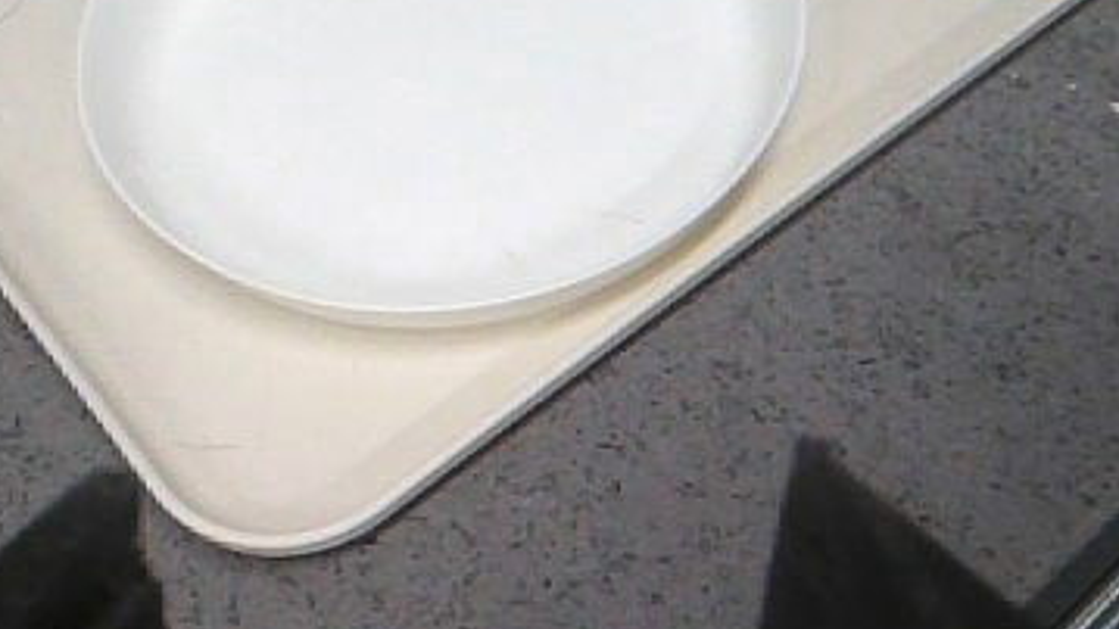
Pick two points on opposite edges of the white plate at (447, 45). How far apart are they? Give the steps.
True size ≈ 18.1 cm
Opposite edges: (82, 54), (802, 54)
Size in pixels = 802 - 82 = 720 px
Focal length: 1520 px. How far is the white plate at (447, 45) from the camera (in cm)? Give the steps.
Distance = focal length * true size / size in pixels = 1520 * 18.1 / 720 = 38.2 cm
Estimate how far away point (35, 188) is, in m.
0.386
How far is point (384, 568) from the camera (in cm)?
31.8
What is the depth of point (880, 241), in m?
0.357
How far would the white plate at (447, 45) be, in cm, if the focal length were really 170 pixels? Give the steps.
Distance = focal length * true size / size in pixels = 170 * 18.1 / 720 = 4.3 cm
